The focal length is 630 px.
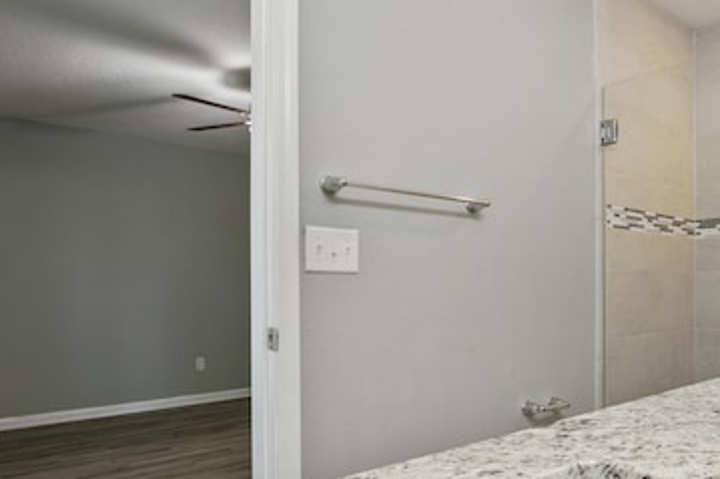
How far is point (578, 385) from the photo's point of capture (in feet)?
7.78

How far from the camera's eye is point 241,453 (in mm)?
4064

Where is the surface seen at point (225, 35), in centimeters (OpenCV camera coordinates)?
(-65, -102, 338)

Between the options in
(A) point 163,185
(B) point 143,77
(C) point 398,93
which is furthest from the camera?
(A) point 163,185

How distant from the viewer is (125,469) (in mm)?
3758

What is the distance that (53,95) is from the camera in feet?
15.1

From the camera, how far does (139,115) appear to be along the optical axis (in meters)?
5.07

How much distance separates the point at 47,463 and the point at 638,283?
353cm

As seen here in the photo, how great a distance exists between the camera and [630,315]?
2.55 meters

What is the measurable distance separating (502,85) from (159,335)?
4.51 m

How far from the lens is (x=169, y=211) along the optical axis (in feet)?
19.7

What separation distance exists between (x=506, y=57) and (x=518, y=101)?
0.16 metres

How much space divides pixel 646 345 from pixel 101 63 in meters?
3.31

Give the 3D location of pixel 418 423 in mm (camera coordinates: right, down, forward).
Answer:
(178, 551, 1849)

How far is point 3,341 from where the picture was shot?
16.5ft

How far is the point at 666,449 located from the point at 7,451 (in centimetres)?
460

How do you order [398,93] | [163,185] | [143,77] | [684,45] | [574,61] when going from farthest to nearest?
[163,185] → [143,77] → [684,45] → [574,61] → [398,93]

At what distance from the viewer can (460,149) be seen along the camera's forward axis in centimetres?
204

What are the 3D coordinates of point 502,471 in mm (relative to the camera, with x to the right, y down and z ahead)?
(140, 228, 595)

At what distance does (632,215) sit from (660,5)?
3.48 ft

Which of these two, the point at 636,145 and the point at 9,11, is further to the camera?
the point at 9,11

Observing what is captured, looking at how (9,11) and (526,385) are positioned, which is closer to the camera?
(526,385)
